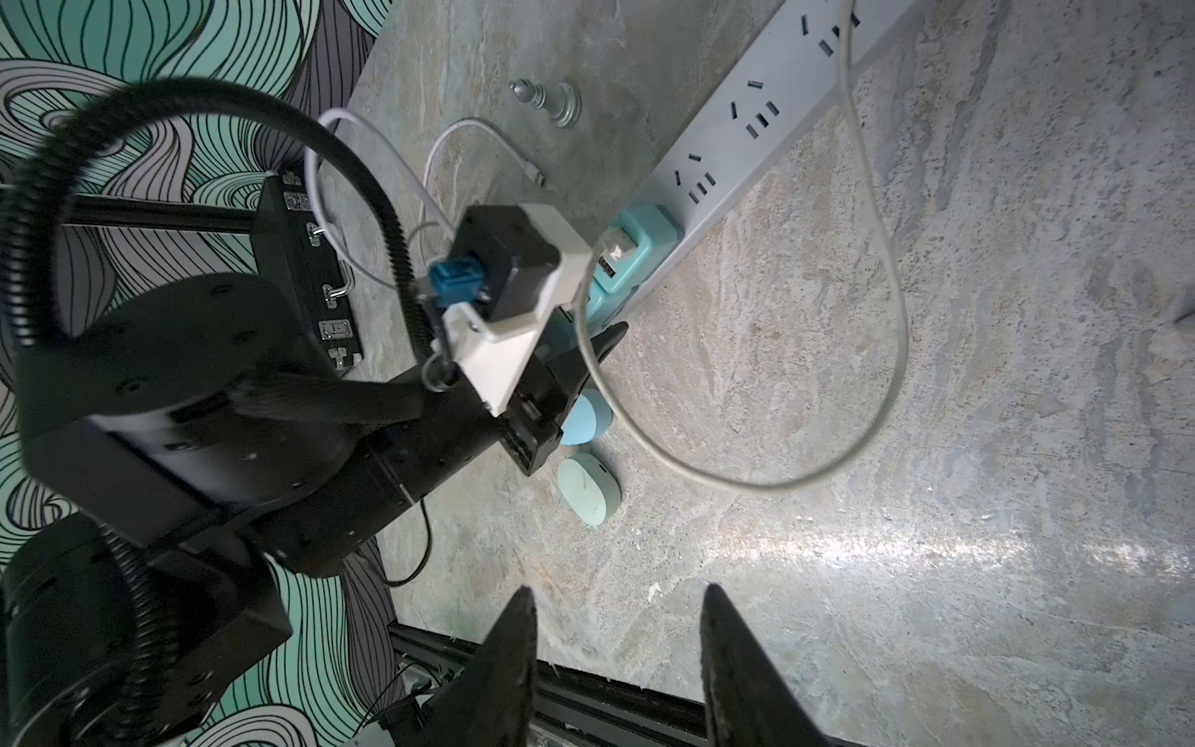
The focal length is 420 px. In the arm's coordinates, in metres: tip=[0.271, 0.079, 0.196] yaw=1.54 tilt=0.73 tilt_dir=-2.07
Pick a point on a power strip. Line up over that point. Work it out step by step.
Power strip: pixel (769, 99)
Where the gripper would land: (821, 418)
Offset right in the picture ~ -0.028 m
Offset up in the picture ~ 0.158 m
Picture right, in the arm's axes = (cos(yaw), sin(yaw)) = (cos(1.54), sin(1.54)) = (0.031, 1.000)
Picture up, in the arm's axes = (-sin(yaw), cos(yaw)) = (-1.000, 0.031)
Move = offset right * picture right + offset up * picture up = -0.028 * (0.031, 1.000) + 0.158 * (-1.000, 0.031) = (-0.159, -0.023) m
Goal = tip + move = (0.271, 0.079) + (-0.159, -0.023) = (0.112, 0.056) m
Length of the move = sqrt((-0.159)**2 + (-0.023)**2) = 0.161 m
Lined up to begin with (within 0.02 m)? 0.161 >= 0.02, so no
